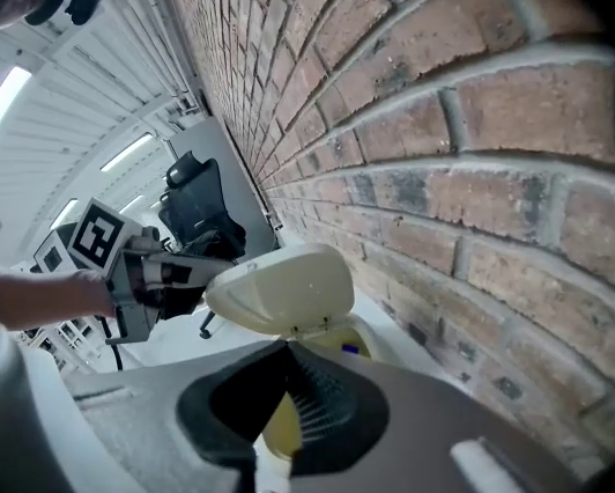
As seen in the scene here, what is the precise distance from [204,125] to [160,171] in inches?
157.19

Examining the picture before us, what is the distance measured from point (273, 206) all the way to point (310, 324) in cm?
105.8

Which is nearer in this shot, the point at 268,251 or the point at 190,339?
the point at 190,339

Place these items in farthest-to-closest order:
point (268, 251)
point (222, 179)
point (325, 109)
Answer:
point (268, 251) → point (222, 179) → point (325, 109)

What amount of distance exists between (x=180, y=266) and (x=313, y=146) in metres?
0.288

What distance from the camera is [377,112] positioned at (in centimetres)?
14.7

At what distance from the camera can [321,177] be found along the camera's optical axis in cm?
33.6

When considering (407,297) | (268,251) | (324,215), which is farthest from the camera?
(268,251)

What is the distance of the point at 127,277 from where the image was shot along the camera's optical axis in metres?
0.116

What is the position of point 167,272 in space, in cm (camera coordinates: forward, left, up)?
(14.9, 14.8, -2.7)

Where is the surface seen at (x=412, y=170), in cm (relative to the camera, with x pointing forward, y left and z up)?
(15.2, -10.2, 7.3)

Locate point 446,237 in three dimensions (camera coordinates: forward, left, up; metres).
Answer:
(0.149, -0.136, 0.010)

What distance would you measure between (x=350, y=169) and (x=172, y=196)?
147.7cm

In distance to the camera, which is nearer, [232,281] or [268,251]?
[232,281]

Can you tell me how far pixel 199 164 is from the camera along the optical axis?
3.308 feet

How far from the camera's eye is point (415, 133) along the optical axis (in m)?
0.126

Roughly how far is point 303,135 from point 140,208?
5979 millimetres

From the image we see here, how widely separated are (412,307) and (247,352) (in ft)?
0.874

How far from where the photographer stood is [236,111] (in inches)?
28.53

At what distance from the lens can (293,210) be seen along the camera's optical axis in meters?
0.724

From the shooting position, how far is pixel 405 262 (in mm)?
227

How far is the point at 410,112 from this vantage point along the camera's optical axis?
0.118 meters

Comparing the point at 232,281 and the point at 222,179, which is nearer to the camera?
the point at 232,281
